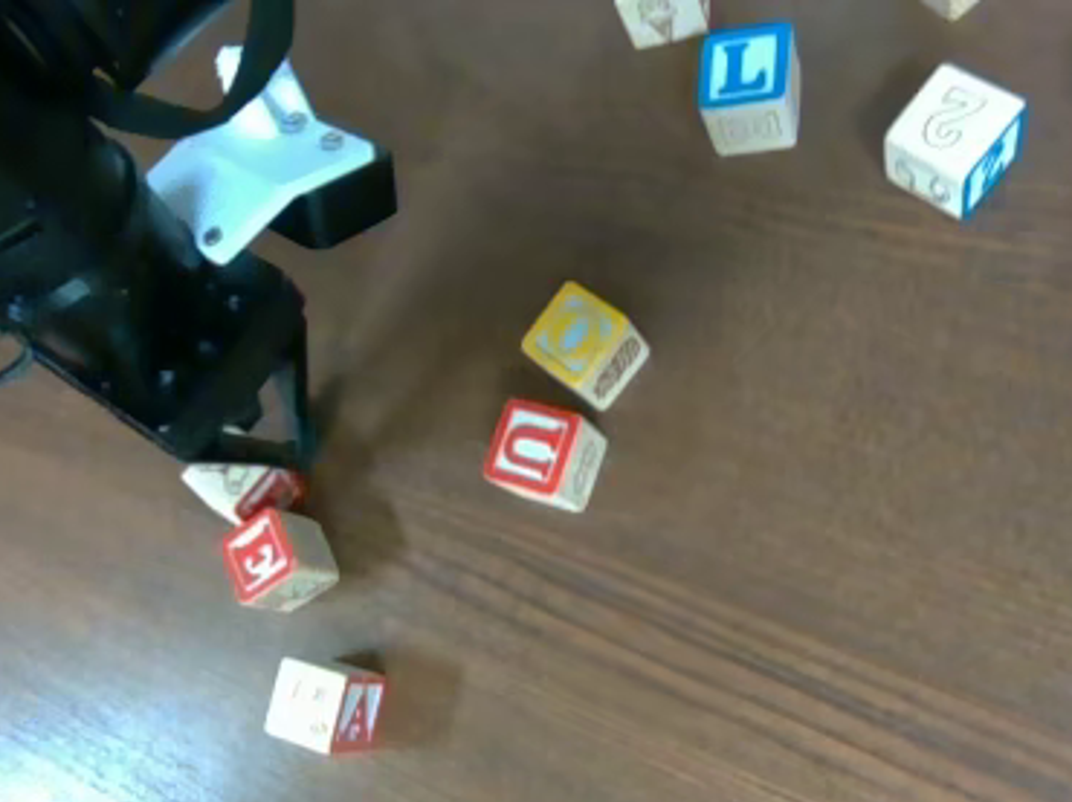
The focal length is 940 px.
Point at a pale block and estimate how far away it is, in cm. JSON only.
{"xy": [957, 134], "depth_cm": 29.7}
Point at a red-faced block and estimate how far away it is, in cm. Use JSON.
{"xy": [543, 458], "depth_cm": 33.0}
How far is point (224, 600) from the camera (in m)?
0.411
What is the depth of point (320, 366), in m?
0.416
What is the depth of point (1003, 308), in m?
0.311
